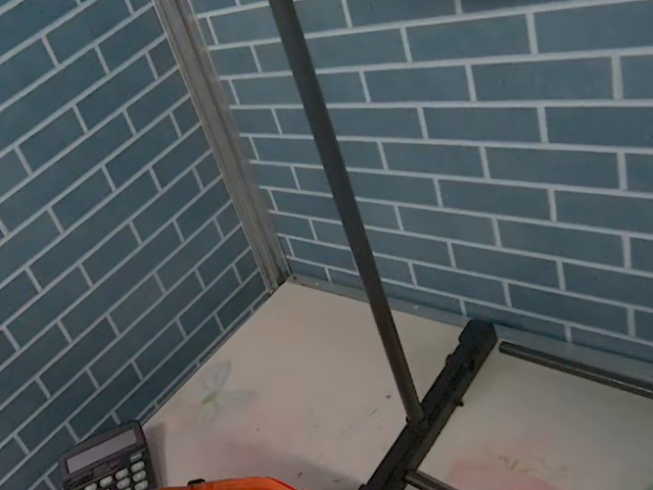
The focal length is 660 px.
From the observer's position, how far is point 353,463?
0.727 meters

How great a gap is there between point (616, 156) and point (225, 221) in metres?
0.519

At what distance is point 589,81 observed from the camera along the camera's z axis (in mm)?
636

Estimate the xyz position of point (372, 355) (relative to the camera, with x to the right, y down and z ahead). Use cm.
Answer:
(4.8, 13.0, 85.4)

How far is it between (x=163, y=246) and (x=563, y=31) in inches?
20.89

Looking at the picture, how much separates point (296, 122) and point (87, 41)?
0.278 m

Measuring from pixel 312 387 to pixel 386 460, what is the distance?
0.164m

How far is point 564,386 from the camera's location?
0.745 m

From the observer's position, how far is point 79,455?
0.777 m

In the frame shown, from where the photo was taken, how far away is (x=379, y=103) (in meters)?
0.776

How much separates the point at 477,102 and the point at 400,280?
283 mm

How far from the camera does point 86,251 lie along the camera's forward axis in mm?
818

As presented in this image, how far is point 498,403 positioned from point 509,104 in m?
0.282

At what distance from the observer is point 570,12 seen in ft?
2.006

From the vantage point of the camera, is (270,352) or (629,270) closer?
(629,270)

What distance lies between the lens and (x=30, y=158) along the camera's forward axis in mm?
742

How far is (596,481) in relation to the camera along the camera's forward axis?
0.654 metres

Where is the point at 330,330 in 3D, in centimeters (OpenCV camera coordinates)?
(-0.3, 11.0, 91.3)

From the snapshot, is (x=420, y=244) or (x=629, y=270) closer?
(x=629, y=270)

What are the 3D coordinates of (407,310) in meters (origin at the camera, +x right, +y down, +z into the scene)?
(0.095, 0.083, 0.922)
